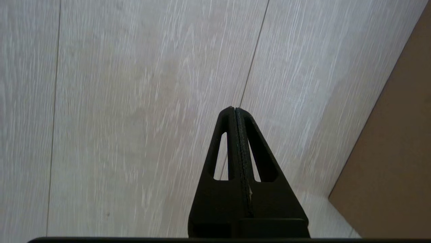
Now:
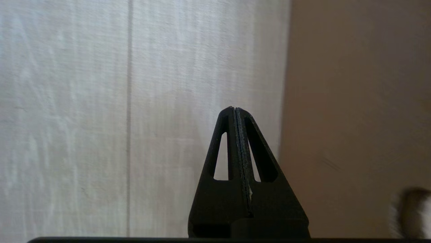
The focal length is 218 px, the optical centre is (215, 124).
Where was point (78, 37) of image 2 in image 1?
[224, 42]
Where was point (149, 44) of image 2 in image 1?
[268, 52]
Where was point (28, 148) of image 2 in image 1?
[175, 108]
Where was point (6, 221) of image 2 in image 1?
[150, 153]
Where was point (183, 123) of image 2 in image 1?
[276, 110]
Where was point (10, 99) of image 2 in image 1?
[174, 75]
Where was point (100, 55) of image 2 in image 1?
[235, 55]
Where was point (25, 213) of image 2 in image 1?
[162, 150]
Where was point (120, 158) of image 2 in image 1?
hidden
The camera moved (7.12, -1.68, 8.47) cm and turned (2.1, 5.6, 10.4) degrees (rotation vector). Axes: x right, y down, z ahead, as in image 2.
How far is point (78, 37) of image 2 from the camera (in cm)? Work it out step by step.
In image 1: (224, 42)
Lens distortion: small
With the camera's turn undone = (224, 42) rotated by (-2.1, -5.6, -10.4) degrees = (189, 52)
Disparity in x = 189 - 78 = 111 px
Pixels from centre = 189 - 215 = -26 px
Depth = (focal length * move right - pixels from centre * move ahead) / disparity = (218 * 7.12 - (-26) * 8.47) / 111 = (1552.16 - (-220.22)) / 111 = 1772.38 / 111 = 16.0 cm
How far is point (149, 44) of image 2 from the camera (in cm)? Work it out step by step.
In image 1: (268, 52)
Lens distortion: small
With the camera's turn undone = (268, 52) rotated by (-2.1, -5.6, -10.4) degrees = (233, 56)
Disparity in x = 233 - 149 = 84 px
Pixels from centre = 233 - 215 = 18 px
Depth = (focal length * move right - pixels from centre * move ahead) / disparity = (218 * 7.12 - 18 * 8.47) / 84 = (1552.16 - 152.46) / 84 = 1399.7 / 84 = 16.7 cm
